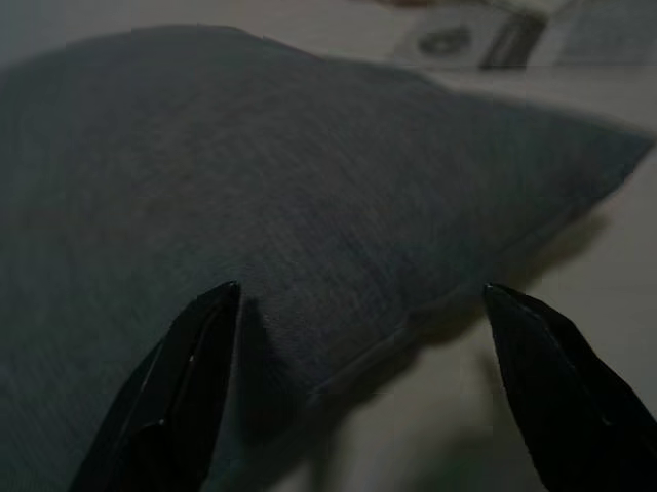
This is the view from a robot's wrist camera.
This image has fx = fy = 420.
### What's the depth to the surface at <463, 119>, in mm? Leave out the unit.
159

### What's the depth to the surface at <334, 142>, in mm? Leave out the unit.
144

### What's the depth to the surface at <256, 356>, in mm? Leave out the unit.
116

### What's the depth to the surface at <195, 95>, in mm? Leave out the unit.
170

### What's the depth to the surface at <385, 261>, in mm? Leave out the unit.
123

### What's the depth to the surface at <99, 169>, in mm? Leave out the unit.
155

